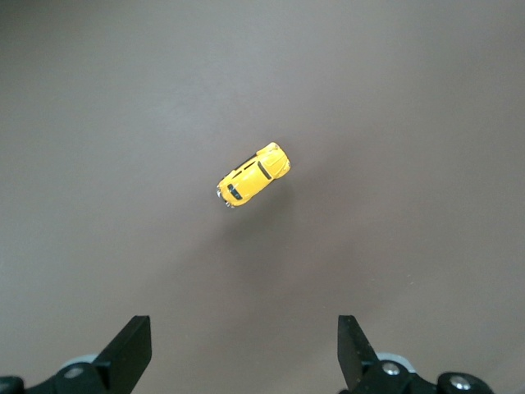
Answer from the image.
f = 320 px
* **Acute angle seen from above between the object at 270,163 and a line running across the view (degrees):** 35 degrees
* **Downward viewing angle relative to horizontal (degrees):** 78 degrees
